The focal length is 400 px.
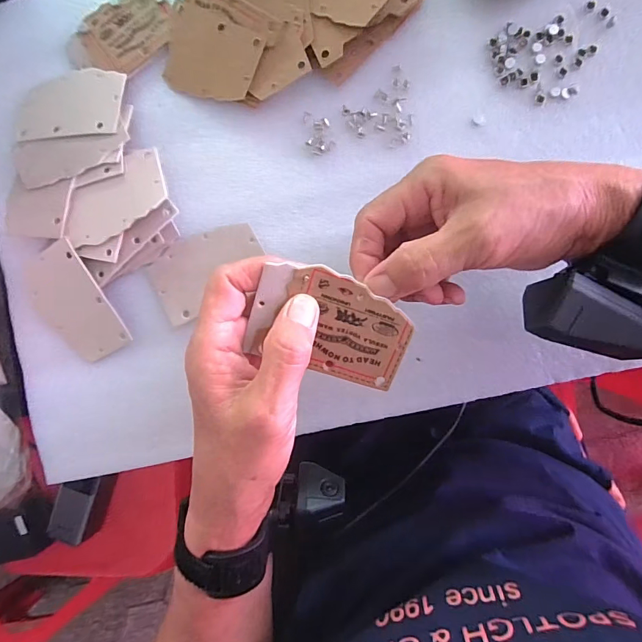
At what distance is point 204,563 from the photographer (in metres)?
0.214

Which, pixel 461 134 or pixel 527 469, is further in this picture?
pixel 527 469

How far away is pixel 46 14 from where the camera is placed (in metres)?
0.312

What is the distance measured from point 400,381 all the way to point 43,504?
57.3 centimetres

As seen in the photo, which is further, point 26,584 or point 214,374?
point 26,584

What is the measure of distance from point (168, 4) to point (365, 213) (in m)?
0.235

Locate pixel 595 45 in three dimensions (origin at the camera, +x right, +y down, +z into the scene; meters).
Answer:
(0.185, -0.186, 0.273)

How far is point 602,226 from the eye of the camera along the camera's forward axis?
7.45 inches

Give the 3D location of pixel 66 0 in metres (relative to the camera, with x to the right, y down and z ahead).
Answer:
(-0.195, -0.247, 0.311)

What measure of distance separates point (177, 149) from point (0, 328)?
0.644 ft

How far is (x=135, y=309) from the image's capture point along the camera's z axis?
30.1 centimetres

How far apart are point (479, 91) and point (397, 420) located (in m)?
0.297

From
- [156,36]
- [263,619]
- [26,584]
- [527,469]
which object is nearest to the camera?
[263,619]

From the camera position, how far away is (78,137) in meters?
0.293

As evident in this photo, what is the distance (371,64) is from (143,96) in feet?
0.555

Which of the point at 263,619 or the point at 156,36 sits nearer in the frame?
the point at 263,619

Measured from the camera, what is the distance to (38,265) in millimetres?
295

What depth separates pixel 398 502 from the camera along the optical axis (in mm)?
332

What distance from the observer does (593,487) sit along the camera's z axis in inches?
14.32

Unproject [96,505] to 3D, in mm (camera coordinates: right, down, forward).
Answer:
(-318, 261, 571)

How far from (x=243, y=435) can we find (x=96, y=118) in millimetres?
259

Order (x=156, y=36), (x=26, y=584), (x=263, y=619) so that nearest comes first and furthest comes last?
(x=263, y=619) < (x=156, y=36) < (x=26, y=584)

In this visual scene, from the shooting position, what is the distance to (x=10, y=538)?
1.857ft
